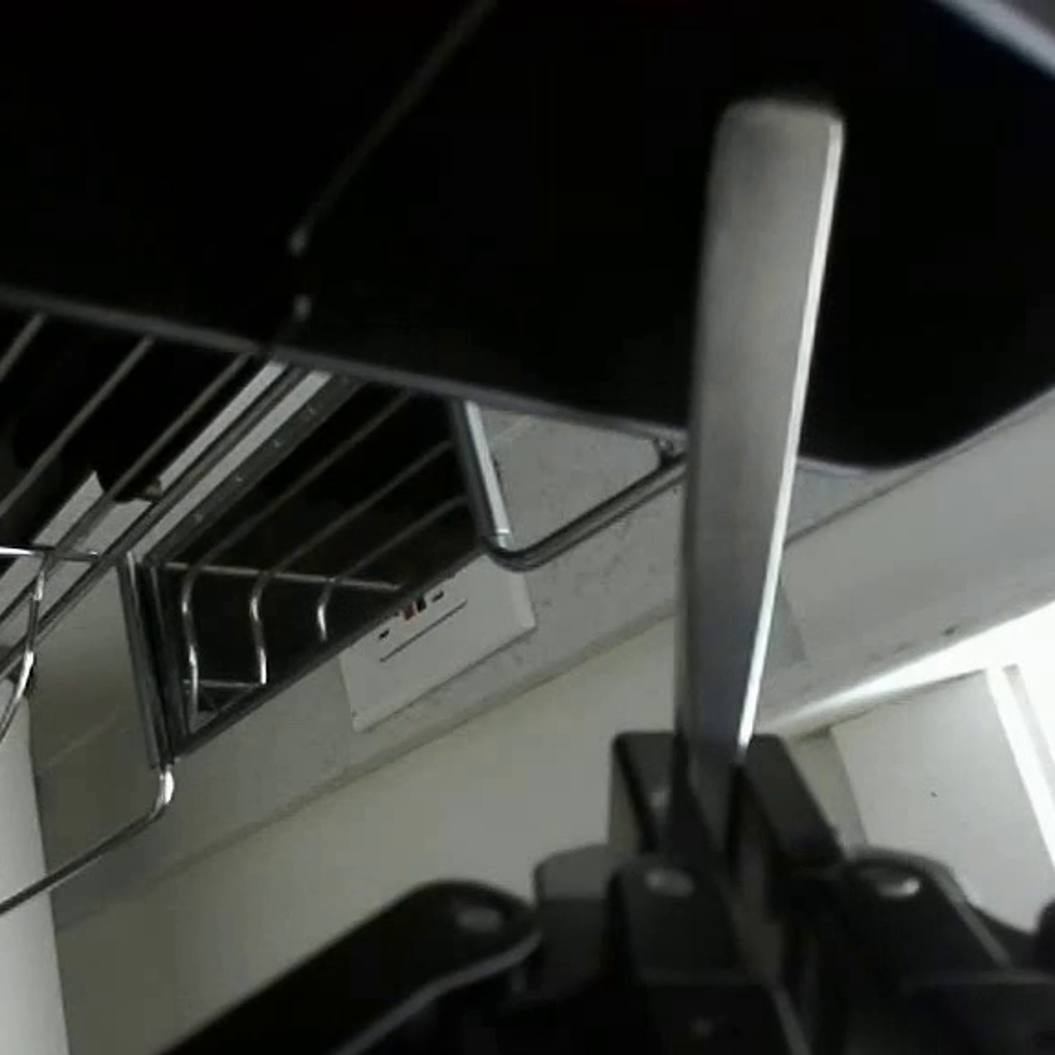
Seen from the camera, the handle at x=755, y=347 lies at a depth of 0.13m.
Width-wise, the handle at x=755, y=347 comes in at 0.01m.
